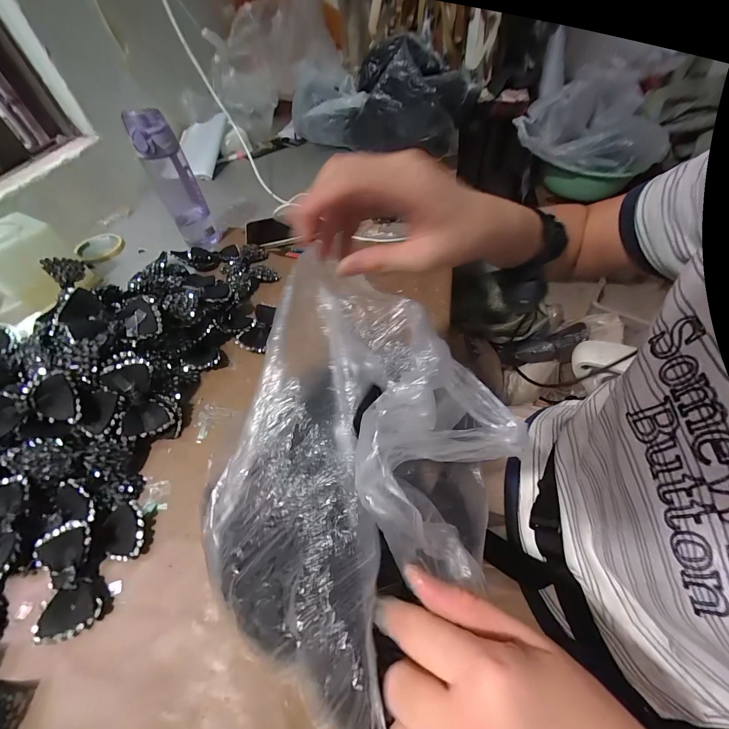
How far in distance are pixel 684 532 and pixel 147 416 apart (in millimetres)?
503

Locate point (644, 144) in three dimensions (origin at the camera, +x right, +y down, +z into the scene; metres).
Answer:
(0.756, -0.594, 0.851)

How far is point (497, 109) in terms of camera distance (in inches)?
37.31

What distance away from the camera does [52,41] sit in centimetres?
74.2

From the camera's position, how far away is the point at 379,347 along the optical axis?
0.256 m

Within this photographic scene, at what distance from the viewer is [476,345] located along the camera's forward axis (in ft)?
3.771

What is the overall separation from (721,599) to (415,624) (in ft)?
0.586

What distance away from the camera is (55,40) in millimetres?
736

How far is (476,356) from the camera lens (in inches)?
45.95

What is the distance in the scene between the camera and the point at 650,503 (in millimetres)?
228

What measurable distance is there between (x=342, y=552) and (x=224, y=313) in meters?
0.420

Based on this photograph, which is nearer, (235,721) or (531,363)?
(235,721)

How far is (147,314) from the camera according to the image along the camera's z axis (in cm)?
39.2

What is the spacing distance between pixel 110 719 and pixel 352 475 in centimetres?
30.0

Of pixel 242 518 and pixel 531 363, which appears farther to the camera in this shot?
pixel 531 363

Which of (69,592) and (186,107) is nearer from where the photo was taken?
(69,592)

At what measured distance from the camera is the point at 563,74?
1055mm

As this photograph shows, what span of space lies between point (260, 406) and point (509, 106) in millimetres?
1197

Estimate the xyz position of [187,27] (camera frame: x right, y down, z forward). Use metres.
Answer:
(-0.386, -0.733, 0.685)

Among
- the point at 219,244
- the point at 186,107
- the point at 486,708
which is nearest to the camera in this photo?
the point at 486,708

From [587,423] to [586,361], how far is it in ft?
0.688

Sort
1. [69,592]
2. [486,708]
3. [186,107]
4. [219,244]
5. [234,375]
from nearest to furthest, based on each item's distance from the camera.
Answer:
[486,708] → [69,592] → [234,375] → [219,244] → [186,107]

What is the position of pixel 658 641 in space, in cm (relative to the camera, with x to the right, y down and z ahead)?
(23.5, 22.1, 25.2)
